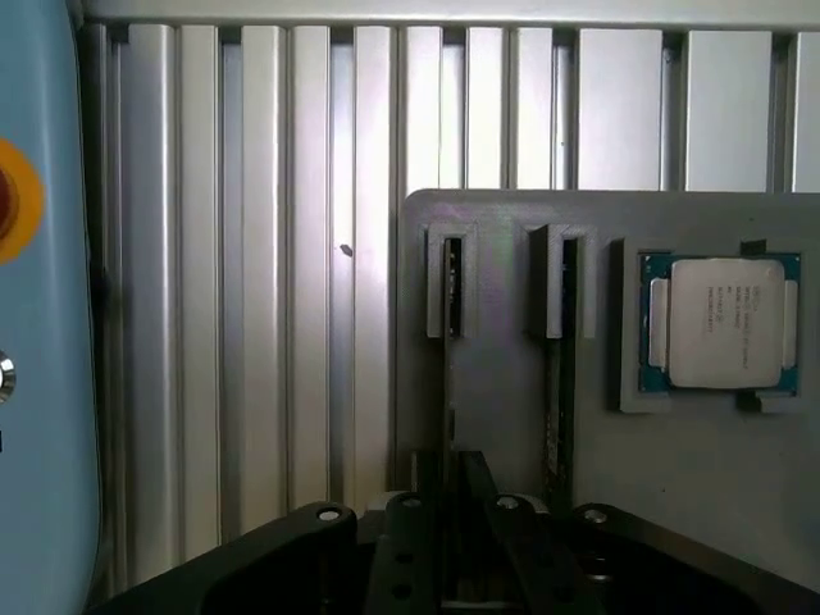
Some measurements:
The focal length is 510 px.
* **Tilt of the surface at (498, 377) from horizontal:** 1°
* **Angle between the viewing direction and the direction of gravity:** 1°
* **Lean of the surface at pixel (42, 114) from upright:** 68°
